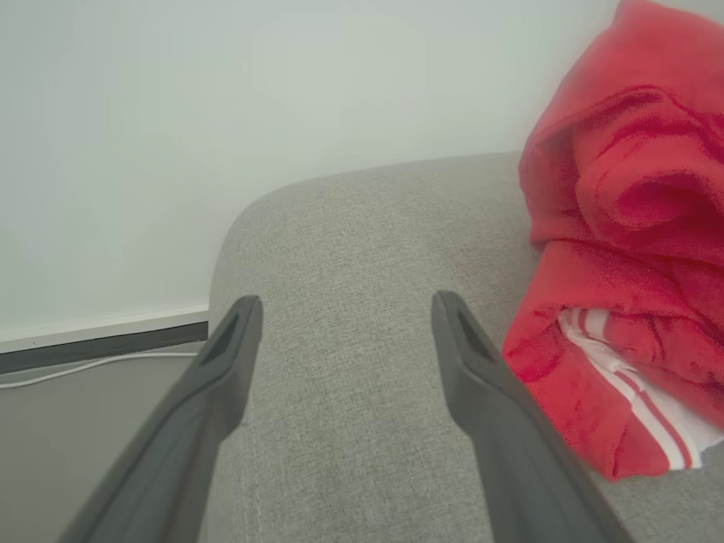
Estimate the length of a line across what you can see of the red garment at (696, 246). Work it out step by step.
Real span ≈ 14.1 cm
Edges: (696, 16), (696, 412)
Span in the image = 412 - 16 = 396 px
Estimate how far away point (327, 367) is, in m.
0.213
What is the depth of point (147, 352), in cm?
67.1
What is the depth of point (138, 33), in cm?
42.5
